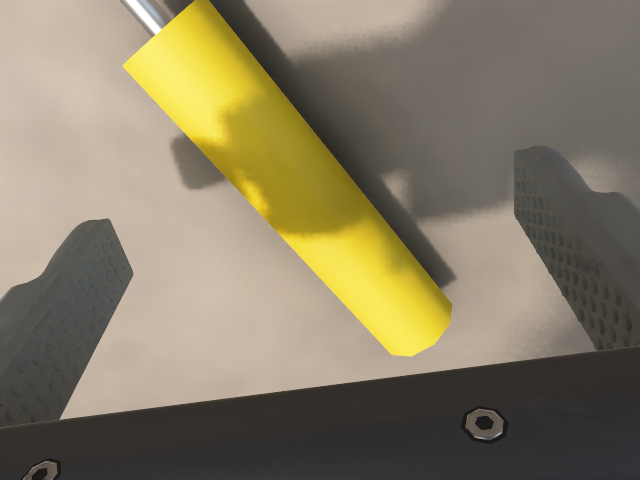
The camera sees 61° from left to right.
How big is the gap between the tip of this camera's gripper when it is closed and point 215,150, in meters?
0.036

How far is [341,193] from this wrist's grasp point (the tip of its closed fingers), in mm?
25

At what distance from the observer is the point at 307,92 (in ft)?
0.600

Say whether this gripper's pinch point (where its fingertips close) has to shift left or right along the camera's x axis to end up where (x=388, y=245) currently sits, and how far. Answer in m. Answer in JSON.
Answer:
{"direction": "right", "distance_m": 0.026}

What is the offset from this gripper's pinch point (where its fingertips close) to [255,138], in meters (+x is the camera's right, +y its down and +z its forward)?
(-0.016, -0.023, 0.006)

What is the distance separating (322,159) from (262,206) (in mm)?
24

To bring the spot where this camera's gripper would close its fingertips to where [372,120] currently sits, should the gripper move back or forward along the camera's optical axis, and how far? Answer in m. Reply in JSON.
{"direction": "forward", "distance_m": 0.035}

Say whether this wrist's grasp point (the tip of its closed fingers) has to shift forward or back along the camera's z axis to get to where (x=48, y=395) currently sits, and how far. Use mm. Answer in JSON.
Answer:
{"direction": "back", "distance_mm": 38}

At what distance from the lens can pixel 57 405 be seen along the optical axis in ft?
0.383

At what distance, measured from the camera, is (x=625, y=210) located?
108 millimetres

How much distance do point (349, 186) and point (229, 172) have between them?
39 millimetres

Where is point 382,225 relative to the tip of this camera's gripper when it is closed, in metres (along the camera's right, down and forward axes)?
(0.024, 0.002, 0.035)

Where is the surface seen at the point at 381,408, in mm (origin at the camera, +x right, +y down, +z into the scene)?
(7, 19, 62)

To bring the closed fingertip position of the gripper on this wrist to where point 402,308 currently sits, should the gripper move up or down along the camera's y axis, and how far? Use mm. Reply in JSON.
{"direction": "down", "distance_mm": 31}

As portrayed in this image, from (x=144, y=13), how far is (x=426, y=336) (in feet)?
0.458

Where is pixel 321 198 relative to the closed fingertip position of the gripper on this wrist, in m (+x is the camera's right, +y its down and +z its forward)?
(0.003, -0.006, 0.018)

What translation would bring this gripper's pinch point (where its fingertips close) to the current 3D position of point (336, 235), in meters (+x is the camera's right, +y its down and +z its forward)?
(0.008, 0.005, 0.023)

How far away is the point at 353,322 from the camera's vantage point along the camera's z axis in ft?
0.772

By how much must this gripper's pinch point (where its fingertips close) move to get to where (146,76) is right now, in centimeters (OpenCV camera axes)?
(-4.6, -3.9, -0.1)

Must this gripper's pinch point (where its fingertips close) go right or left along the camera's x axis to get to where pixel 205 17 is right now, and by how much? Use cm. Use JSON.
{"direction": "left", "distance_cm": 2.9}
